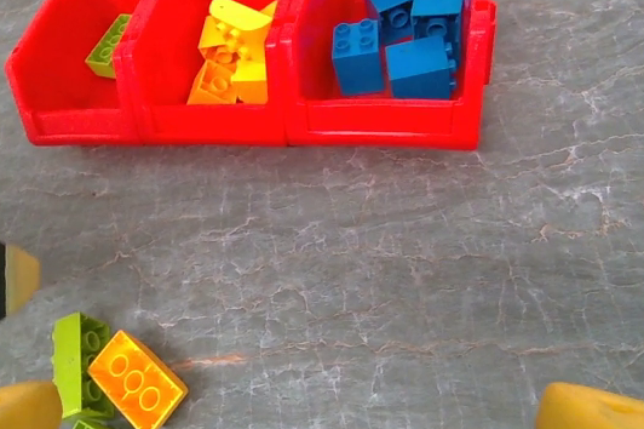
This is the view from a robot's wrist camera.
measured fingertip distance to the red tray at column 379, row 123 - 225 mm.
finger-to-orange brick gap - 215 mm.
